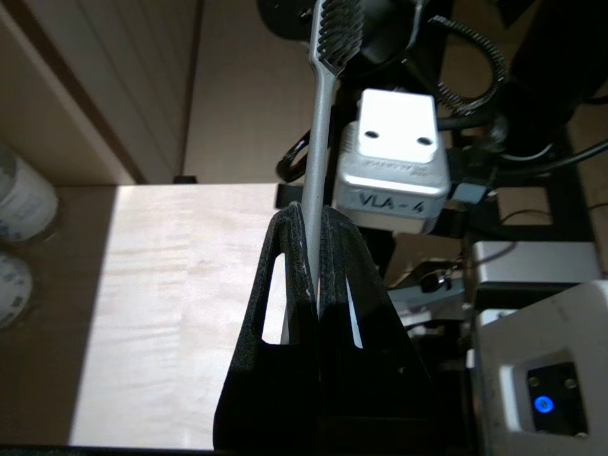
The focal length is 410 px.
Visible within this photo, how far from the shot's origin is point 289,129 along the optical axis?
131.1cm

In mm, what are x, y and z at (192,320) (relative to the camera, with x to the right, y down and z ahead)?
(-97, 80, 350)

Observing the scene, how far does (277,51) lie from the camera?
1441mm

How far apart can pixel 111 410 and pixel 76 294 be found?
0.11 meters

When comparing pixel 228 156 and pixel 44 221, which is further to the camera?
pixel 228 156

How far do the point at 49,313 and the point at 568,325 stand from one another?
421 millimetres

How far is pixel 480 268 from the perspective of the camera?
1.666 ft

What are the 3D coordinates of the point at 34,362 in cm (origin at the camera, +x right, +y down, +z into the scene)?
(-23.2, 11.6, 33.4)

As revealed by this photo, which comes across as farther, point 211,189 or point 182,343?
point 211,189

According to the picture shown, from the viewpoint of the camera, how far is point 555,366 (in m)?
0.48

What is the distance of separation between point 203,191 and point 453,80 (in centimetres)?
128.7

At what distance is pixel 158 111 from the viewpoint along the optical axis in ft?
3.40

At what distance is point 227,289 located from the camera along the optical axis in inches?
14.24

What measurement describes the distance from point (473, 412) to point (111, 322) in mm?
433

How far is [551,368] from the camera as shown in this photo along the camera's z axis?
1.571ft

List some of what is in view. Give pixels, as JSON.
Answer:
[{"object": "handle", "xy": [316, 158]}]

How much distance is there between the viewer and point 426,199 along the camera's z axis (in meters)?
0.16

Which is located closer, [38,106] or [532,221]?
[38,106]
